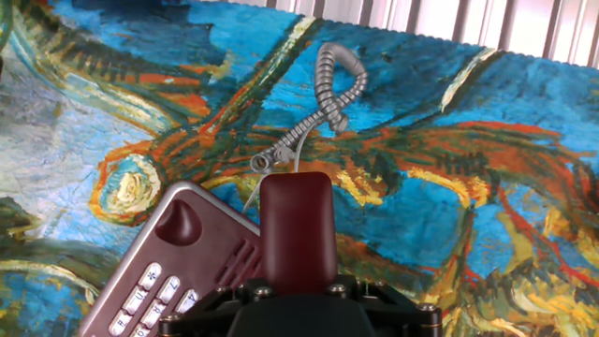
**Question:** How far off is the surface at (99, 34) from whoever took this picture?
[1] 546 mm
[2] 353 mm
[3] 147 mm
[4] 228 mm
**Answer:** 2

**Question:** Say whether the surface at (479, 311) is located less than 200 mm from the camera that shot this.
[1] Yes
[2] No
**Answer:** 2

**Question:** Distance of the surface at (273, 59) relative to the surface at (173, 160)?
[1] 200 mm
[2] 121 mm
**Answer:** 2

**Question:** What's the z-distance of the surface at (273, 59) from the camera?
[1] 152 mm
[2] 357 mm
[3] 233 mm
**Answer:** 2

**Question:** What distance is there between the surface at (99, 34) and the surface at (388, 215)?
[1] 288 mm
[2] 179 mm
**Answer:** 1

